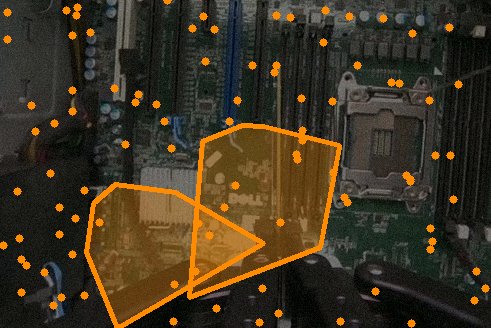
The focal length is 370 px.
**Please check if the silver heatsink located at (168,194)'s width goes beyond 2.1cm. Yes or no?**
Yes.

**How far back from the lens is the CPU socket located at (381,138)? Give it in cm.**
28

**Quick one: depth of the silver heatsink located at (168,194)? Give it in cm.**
28

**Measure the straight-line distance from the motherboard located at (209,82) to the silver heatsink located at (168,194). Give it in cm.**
9

